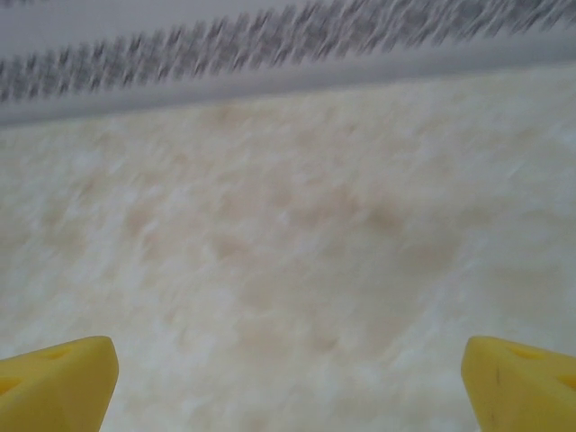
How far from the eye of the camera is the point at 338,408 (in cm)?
26.1

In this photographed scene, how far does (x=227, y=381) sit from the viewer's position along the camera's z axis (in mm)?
287

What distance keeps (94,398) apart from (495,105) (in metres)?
0.464

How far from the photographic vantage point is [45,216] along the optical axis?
0.443m

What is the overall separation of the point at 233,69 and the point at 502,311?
425 mm

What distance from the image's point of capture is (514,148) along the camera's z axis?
36.5 cm

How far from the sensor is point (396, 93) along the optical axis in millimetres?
449

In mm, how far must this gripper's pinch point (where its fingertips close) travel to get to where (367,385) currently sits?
203

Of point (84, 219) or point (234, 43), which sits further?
point (234, 43)

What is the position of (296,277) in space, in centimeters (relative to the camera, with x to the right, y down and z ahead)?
(0.8, 5.3, 32.8)

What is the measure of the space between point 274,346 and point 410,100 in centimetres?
33.3

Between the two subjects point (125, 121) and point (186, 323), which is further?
point (125, 121)

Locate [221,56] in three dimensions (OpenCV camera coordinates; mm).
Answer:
(-89, -220, 472)

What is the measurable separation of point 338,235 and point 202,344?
160 mm

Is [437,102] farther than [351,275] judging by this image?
Yes

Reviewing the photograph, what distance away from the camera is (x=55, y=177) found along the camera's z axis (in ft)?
1.586

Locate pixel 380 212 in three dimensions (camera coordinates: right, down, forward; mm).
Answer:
(91, -7, 351)

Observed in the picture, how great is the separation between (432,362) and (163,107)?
1.592 feet

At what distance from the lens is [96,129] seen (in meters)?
0.534

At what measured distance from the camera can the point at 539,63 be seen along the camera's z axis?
1.357 feet

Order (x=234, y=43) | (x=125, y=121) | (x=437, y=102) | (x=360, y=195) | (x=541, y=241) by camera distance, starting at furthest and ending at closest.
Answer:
(x=125, y=121)
(x=234, y=43)
(x=437, y=102)
(x=360, y=195)
(x=541, y=241)

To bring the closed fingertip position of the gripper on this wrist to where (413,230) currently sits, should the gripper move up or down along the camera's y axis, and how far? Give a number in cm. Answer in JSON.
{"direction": "up", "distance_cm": 2.5}

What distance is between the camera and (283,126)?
453 millimetres

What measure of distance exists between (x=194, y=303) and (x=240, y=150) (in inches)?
7.88

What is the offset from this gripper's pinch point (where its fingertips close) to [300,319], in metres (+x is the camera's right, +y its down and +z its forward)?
(0.009, 0.051, 0.211)

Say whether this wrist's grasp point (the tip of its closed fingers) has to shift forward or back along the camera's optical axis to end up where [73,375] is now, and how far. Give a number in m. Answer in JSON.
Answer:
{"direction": "back", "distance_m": 0.017}

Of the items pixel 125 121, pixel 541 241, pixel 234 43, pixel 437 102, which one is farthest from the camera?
pixel 125 121
